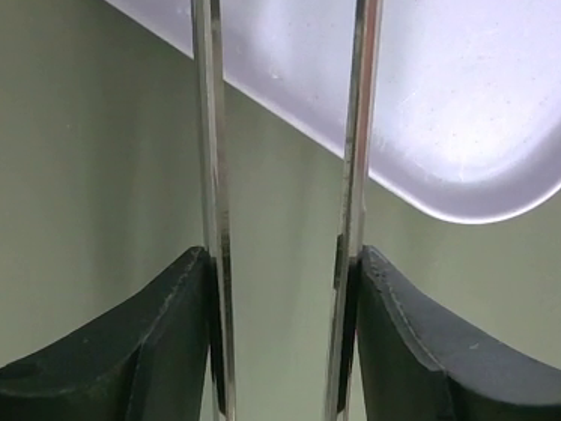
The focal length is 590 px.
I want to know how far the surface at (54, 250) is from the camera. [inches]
8.2 inches from the camera.
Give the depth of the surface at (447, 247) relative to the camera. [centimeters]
The depth is 21.5 centimeters.
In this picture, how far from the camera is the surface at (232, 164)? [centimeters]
I'd say 19.6 centimeters.
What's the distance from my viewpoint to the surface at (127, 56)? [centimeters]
17.8 centimeters or so.
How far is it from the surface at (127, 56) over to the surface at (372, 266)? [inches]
roughly 4.0 inches
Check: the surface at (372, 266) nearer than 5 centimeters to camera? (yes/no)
no
